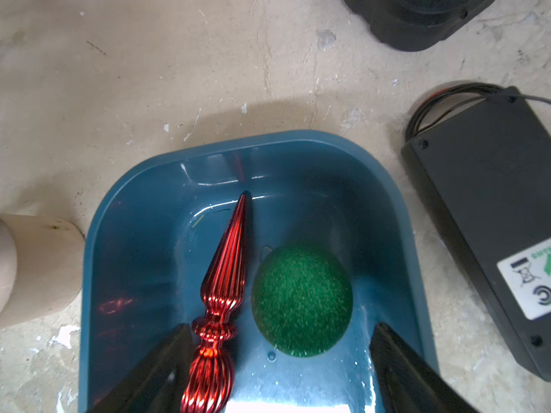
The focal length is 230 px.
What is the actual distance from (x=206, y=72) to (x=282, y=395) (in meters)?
0.245

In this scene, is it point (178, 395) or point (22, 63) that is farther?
point (22, 63)

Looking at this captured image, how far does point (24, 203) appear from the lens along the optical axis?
0.733 feet

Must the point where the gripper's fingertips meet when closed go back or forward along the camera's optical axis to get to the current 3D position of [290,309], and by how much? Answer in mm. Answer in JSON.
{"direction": "forward", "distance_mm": 20}

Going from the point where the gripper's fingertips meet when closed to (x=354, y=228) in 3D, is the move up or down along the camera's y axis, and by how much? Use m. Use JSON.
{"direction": "up", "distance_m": 0.036}

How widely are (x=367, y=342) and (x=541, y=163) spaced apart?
0.140 meters

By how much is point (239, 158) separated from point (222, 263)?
0.216 ft

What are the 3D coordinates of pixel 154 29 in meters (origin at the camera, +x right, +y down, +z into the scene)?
(-0.116, -0.158, 0.224)

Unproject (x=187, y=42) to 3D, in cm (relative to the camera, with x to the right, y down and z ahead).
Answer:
(-8.1, -14.1, 21.5)

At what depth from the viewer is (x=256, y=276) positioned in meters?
0.131

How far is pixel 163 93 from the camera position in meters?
0.212

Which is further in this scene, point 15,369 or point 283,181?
point 15,369

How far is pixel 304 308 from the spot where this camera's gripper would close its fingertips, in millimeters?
23

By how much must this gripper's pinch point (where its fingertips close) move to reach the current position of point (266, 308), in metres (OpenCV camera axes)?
(-0.007, -0.001, 0.025)

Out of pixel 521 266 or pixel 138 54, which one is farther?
pixel 138 54

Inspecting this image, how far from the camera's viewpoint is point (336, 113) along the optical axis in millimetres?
180

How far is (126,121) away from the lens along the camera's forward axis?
0.705ft

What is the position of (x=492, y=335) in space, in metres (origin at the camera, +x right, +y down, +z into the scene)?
(0.136, 0.075, 0.142)

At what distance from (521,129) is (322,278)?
0.140 meters

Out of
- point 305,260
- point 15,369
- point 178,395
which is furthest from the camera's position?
point 15,369

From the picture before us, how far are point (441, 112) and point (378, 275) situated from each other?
11.8 centimetres

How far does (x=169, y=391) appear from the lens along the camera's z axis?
82mm

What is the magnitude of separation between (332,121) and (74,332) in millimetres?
265

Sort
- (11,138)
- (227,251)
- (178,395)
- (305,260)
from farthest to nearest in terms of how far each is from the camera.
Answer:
(11,138), (227,251), (305,260), (178,395)

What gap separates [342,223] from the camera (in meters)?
0.163

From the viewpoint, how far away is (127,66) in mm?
224

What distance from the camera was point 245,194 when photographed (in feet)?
0.563
